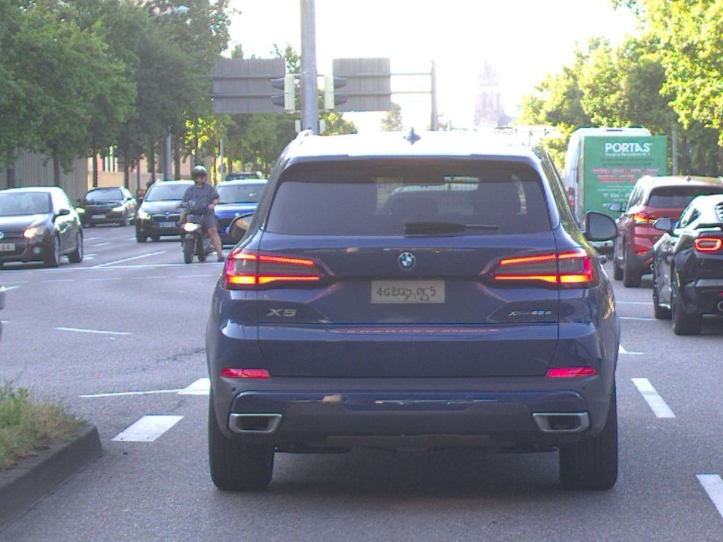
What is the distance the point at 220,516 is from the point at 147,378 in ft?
26.3

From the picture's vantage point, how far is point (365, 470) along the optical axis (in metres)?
11.6

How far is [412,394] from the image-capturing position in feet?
36.4

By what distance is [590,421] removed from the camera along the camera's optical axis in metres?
11.1

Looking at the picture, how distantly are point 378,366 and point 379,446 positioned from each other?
342 mm

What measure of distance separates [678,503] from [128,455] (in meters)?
3.73

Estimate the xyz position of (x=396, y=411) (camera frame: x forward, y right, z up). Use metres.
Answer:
(11.12, 0.16, -0.61)

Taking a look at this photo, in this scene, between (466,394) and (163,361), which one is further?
(163,361)

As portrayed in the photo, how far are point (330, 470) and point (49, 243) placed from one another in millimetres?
34425

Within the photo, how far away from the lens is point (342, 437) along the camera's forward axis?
1104cm

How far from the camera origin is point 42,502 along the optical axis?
11.8m

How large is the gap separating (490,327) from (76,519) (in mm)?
2266

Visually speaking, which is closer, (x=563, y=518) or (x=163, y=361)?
(x=563, y=518)

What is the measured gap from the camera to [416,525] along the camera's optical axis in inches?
455

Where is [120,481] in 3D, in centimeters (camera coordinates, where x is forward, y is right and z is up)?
(1331, -125, -108)

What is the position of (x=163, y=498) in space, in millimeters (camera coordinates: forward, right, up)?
(12629, -974, -1112)

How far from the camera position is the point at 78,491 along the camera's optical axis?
41.5 ft

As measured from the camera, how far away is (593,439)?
37.0 ft

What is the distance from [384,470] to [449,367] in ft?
2.05

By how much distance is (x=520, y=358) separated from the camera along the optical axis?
1111 centimetres

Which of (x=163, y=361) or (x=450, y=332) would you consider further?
(x=163, y=361)
